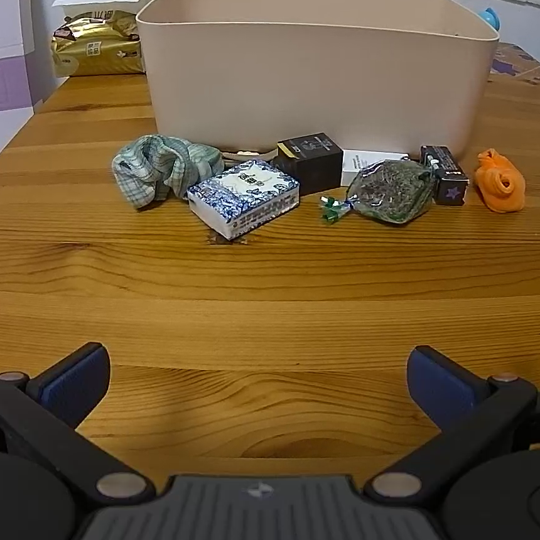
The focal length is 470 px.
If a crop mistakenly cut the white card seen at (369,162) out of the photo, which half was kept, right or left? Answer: left
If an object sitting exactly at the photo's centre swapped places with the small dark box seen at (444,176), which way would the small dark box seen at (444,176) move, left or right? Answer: left
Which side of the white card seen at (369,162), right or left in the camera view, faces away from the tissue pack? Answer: right
